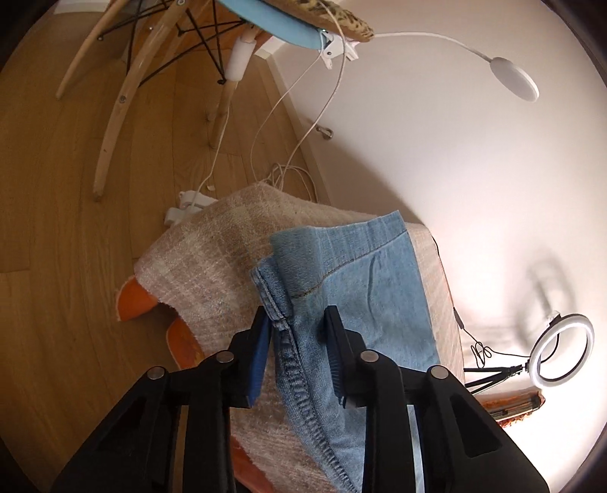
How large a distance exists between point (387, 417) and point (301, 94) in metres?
1.08

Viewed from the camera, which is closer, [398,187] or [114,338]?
[114,338]

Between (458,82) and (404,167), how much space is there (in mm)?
368

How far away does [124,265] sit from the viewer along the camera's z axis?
0.37 meters

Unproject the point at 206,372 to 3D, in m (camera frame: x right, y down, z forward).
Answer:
(-0.032, 0.041, 0.067)

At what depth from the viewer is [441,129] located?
20.86 inches

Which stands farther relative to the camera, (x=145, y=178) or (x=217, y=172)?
(x=217, y=172)

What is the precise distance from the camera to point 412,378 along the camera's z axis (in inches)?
2.66

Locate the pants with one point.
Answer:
(360, 284)

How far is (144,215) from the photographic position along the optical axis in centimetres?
43.0

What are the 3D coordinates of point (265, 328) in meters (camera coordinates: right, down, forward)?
(-0.015, 0.034, 0.100)

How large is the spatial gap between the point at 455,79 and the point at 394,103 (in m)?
0.24

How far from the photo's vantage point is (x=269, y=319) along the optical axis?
0.11 meters

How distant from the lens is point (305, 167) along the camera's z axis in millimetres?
885

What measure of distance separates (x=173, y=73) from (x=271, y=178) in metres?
0.56

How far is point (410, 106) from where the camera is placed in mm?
577

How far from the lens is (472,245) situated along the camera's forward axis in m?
0.52

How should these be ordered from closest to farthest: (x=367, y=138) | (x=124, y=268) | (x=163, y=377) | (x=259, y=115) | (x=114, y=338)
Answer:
(x=163, y=377), (x=114, y=338), (x=124, y=268), (x=367, y=138), (x=259, y=115)
